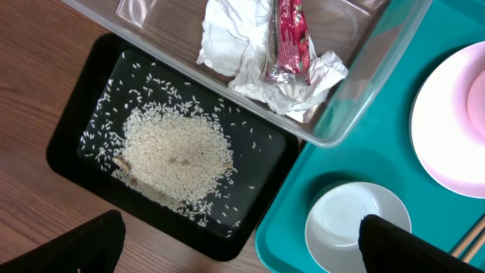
The sideways correction needed to align the end effector with the black tray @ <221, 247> is 2.8 cm to the left.
The sideways correction needed to align the end effector with the bowl @ <358, 199> is 15.2 cm to the right.
The sideways correction needed to align the end effector with the red wrapper is 4.9 cm to the right.
